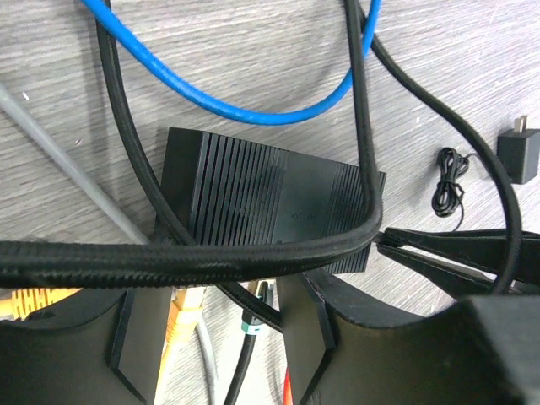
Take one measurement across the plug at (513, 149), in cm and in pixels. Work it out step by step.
Physical span ≈ 4.3 cm
Edges: (497, 147), (539, 152)
Span in pixels = √((539 - 497)² + (152 - 147)²) = 42 px
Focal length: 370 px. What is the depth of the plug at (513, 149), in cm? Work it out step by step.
Depth = focal length × physical span / span in pixels = 370 × 4.3 / 42 = 37.9 cm
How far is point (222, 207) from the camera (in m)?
0.162
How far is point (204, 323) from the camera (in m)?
0.204
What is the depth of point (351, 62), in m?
0.205
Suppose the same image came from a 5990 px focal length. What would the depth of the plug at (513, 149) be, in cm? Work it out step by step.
Depth = focal length × physical span / span in pixels = 5990 × 4.3 / 42 = 613.3 cm
